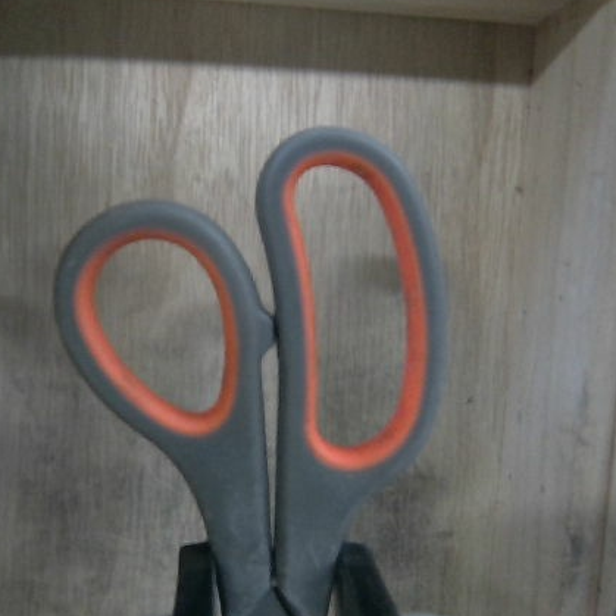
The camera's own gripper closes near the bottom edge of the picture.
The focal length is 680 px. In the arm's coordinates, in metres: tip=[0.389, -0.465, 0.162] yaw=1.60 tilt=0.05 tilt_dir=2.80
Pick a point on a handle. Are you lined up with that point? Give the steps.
Handle: pixel (316, 468)
Where the gripper would land: (274, 587)
Error right in the image ≈ 0.008 m
Error up in the image ≈ 0.032 m
Image right, in the arm's axes = (cos(yaw), sin(yaw)) = (cos(1.60), sin(1.60)) = (-0.029, 1.000)
Image up, in the arm's axes = (-sin(yaw), cos(yaw)) = (-1.000, -0.029)
Move = error right * image right + error up * image up = 0.008 * (-0.029, 1.000) + 0.032 * (-1.000, -0.029) = (-0.032, 0.007) m
Goal = tip + move = (0.389, -0.465) + (-0.032, 0.007) = (0.357, -0.458) m
Length of the move = sqrt((-0.032)^2 + 0.007^2) = 0.033 m
Lined up (within 0.02 m)? 0.033 >= 0.02, so no
